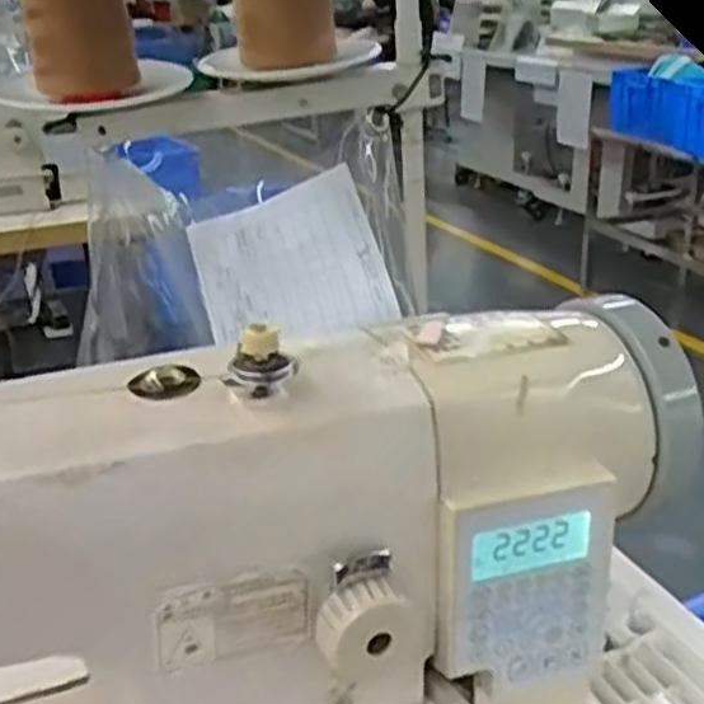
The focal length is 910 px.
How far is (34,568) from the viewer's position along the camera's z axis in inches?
13.10

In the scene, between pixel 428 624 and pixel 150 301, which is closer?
pixel 428 624

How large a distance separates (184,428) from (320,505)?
0.208 feet

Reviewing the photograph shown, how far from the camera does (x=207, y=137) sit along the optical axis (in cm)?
65.5

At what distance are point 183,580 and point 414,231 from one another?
0.407 meters

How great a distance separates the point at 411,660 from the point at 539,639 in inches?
2.42

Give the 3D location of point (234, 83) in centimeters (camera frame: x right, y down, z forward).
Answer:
(-7.6, -17.5, 58.9)

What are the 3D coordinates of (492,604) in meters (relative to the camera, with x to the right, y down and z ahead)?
(0.062, 0.112, 0.405)

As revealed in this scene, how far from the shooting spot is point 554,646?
1.389 feet

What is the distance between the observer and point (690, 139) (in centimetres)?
237.5

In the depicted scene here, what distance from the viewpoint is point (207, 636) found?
37.0 cm

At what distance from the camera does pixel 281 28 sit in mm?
594

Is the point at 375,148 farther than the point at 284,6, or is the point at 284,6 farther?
the point at 375,148

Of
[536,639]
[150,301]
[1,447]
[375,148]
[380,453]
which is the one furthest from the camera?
[150,301]

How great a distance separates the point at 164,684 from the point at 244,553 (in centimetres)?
6.5

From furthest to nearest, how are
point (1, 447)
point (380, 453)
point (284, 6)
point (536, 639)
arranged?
point (284, 6)
point (536, 639)
point (380, 453)
point (1, 447)

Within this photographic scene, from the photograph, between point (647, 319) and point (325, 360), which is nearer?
point (325, 360)

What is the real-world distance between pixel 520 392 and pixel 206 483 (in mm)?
141

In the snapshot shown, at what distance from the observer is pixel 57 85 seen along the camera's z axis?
55.0 cm

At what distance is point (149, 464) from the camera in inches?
13.42

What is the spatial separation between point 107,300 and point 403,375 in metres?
0.370

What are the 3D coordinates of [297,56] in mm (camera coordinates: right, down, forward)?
(-36, -198, 605)

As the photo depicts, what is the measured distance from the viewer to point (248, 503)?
1.174 feet
